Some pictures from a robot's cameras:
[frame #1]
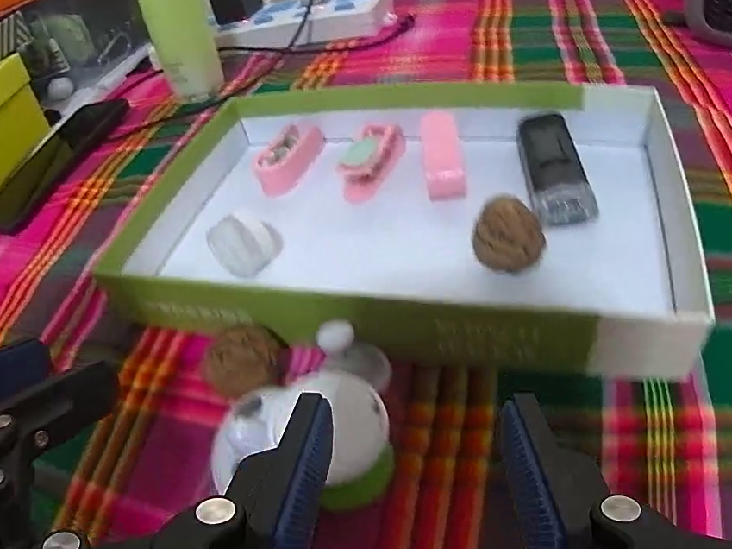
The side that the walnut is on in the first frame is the right.
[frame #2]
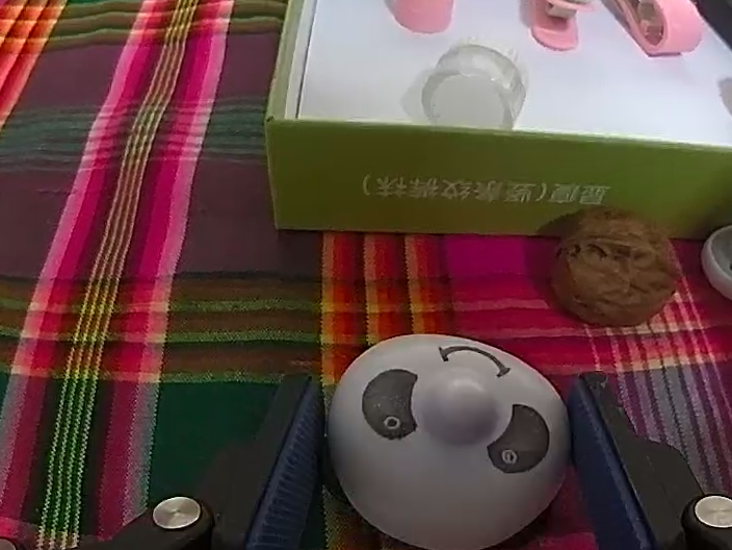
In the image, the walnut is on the right.
